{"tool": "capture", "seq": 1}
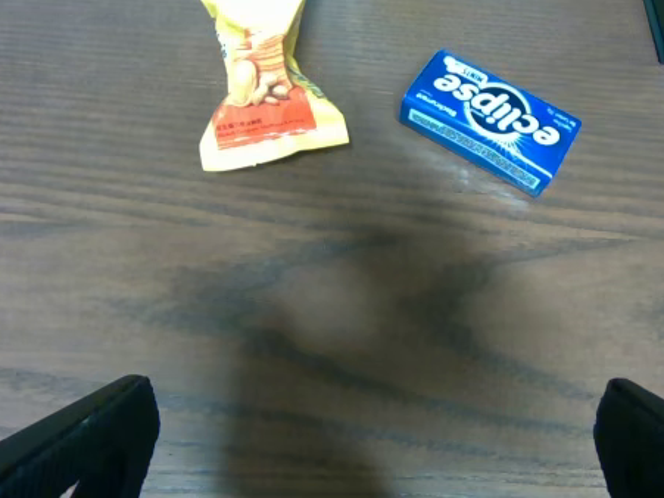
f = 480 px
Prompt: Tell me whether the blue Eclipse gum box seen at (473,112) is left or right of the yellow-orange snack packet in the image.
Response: Right.

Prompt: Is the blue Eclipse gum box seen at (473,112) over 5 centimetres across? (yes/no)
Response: No.

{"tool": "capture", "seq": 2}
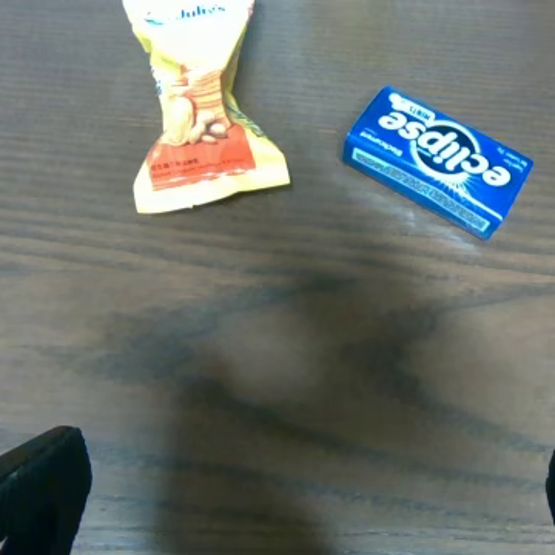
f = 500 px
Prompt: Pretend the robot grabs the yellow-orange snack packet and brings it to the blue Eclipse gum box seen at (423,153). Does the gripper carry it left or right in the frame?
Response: Right.

